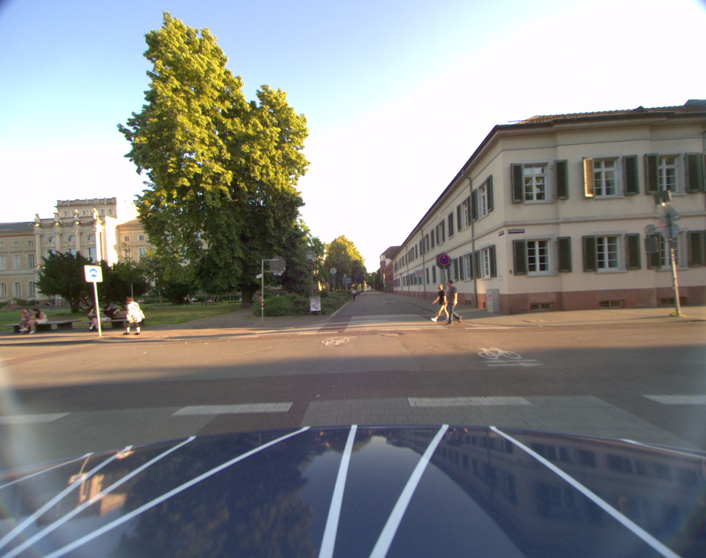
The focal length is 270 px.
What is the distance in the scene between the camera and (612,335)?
24.9 ft

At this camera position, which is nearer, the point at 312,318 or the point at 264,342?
the point at 264,342

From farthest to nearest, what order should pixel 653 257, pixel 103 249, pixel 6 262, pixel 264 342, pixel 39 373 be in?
pixel 6 262, pixel 103 249, pixel 653 257, pixel 264 342, pixel 39 373

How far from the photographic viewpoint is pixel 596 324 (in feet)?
31.1

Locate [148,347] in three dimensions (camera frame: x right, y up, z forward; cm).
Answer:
(-740, -249, 972)

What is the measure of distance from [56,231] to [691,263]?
92540mm

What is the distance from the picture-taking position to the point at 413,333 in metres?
9.19

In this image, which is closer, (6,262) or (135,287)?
(135,287)

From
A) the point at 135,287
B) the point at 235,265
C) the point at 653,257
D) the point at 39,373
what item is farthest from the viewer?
the point at 135,287

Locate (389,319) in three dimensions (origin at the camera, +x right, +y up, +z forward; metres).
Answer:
(1.92, -2.15, 14.14)

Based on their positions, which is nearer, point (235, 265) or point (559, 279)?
point (559, 279)

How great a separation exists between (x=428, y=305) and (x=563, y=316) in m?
10.3

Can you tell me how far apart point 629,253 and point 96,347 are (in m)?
22.4

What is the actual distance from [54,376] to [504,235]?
1583 centimetres

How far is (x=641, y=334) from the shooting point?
755 centimetres

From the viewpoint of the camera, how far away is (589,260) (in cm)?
1200

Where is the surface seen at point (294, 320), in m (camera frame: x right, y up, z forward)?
(-3.46, -2.45, 15.83)

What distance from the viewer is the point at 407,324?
11769 millimetres

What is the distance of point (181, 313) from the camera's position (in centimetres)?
2013

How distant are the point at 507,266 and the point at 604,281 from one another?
167 inches

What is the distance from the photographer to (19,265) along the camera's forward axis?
205 feet

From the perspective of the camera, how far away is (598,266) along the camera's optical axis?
11963mm

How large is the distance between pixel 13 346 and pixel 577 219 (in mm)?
24149
